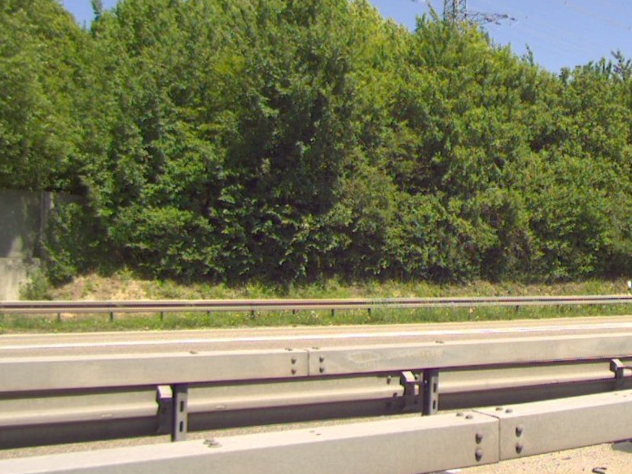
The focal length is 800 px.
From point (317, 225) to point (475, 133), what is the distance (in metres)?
8.53

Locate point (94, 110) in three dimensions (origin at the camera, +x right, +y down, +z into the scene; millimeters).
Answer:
(-6950, -3866, 26775)

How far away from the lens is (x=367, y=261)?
30.3 metres

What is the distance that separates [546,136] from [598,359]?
33.2m

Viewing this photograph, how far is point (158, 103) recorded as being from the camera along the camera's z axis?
29694mm

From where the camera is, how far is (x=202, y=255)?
90.7 feet

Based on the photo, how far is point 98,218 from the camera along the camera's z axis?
2689 cm

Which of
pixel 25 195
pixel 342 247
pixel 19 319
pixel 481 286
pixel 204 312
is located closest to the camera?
pixel 19 319

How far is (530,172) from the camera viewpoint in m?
34.8

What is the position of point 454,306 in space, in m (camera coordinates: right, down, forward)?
(4.76, 2.30, 27.00)

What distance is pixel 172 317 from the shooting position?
22.8 metres

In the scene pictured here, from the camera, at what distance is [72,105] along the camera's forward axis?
84.7 feet

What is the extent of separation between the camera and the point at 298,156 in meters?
28.4

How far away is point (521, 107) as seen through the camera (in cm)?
3692

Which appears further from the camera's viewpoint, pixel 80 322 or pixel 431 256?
pixel 431 256

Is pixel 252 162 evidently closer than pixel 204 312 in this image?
No

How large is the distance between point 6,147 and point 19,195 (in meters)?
2.30

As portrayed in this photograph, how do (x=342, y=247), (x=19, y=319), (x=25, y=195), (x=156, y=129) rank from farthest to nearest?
(x=342, y=247)
(x=156, y=129)
(x=25, y=195)
(x=19, y=319)

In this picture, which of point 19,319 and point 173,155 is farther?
point 173,155

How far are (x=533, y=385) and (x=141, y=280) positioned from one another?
22129 millimetres

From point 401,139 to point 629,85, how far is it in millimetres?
16610

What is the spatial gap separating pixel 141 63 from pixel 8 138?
5019 mm

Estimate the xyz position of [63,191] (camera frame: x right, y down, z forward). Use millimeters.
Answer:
(-7968, -1369, 27002)
